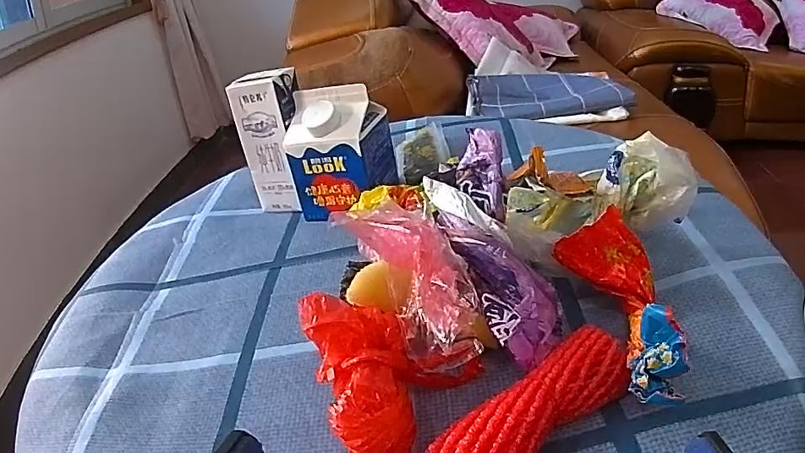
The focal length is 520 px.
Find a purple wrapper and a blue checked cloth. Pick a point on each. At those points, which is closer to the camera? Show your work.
Purple wrapper: pixel (479, 169), depth: about 30.0 cm
Blue checked cloth: pixel (554, 93), depth: about 117.3 cm
Comparison: 30.0 < 117.3
Closer: purple wrapper
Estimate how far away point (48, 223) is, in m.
1.293
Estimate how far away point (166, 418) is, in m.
0.272
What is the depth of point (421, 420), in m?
0.261
